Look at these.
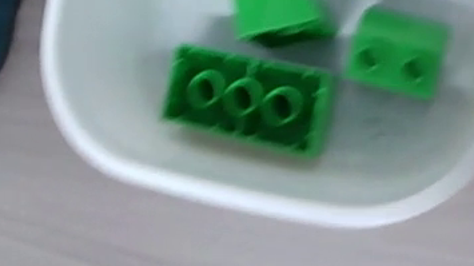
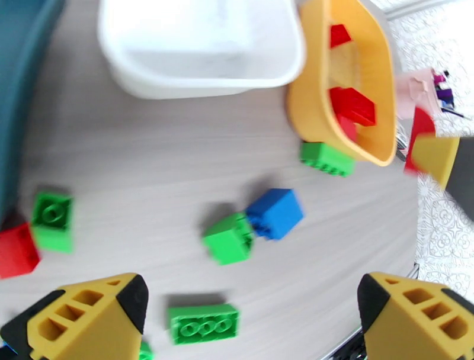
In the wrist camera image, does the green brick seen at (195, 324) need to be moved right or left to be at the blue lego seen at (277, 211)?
right
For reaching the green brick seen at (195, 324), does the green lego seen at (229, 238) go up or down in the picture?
down
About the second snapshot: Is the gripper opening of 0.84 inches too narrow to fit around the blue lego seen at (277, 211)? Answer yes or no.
yes
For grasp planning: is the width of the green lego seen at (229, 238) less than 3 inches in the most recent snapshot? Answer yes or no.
yes
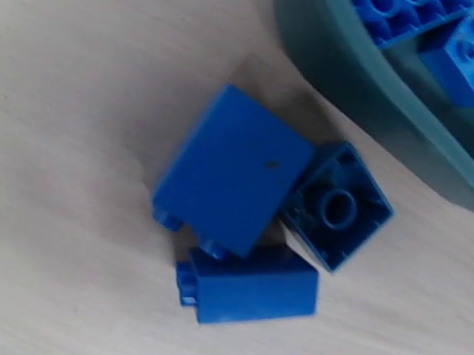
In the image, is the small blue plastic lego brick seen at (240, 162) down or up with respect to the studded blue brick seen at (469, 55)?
down
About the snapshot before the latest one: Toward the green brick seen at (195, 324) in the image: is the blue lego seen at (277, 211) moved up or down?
down
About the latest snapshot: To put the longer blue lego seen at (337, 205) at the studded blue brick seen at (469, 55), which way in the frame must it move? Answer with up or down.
up
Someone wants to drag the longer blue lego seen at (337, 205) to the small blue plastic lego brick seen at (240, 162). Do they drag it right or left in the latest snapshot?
left
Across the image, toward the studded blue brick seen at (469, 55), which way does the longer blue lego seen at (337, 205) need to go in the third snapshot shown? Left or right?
right
